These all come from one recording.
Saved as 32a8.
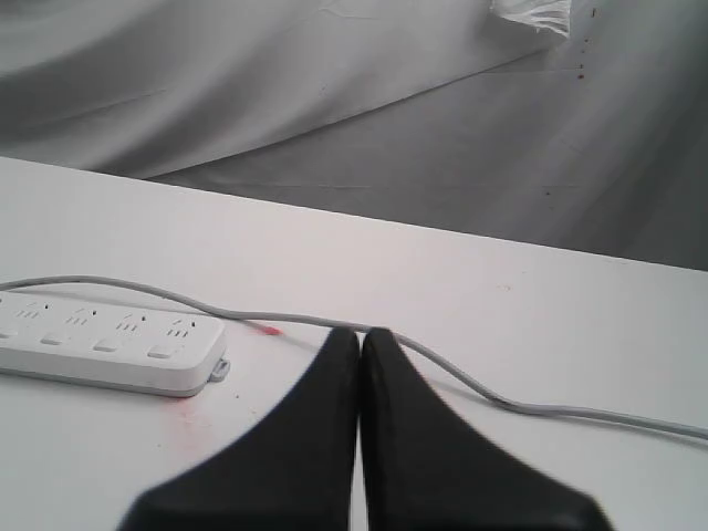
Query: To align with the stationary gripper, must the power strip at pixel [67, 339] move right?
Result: Yes.
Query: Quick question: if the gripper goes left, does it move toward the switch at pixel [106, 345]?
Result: Yes.
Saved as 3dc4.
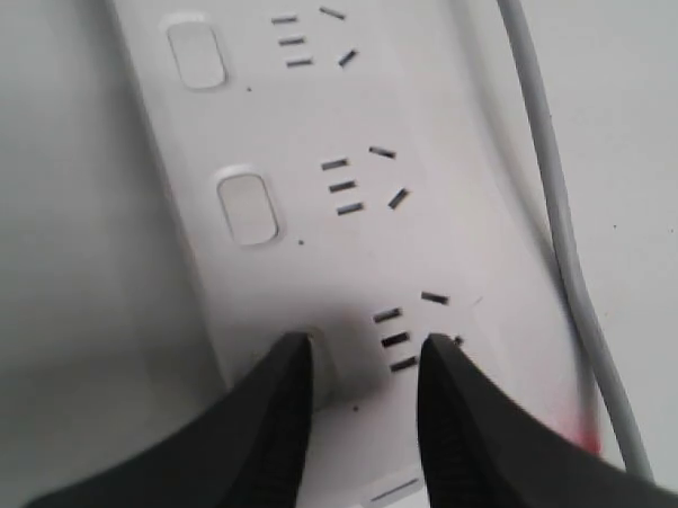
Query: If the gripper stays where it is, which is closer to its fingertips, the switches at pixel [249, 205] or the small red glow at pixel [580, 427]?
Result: The switches.
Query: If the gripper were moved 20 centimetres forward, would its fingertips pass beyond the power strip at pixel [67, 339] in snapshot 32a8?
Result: No.
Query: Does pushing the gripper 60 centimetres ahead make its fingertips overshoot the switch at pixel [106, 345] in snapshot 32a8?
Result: Yes.
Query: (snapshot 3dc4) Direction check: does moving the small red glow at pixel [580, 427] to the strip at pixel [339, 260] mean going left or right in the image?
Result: Left.
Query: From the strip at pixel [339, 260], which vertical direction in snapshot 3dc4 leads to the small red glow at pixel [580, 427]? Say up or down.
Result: Down.
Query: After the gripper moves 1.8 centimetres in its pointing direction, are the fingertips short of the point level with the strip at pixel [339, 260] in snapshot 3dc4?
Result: Yes.
